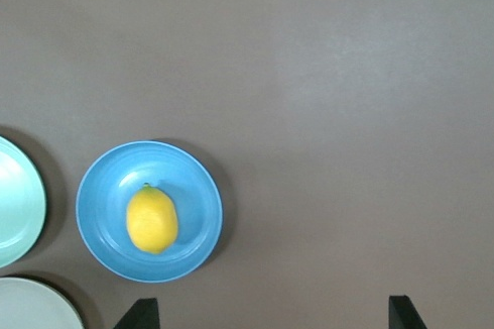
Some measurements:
- Judging by the image, how wide do you think the blue plate at [133, 163] is?
- 19.6 cm
- how wide would u say the lemon at [151, 218] is
- 7.6 cm
- Depth of the blue plate at [133, 163] from the viewer?
- 53.1 cm
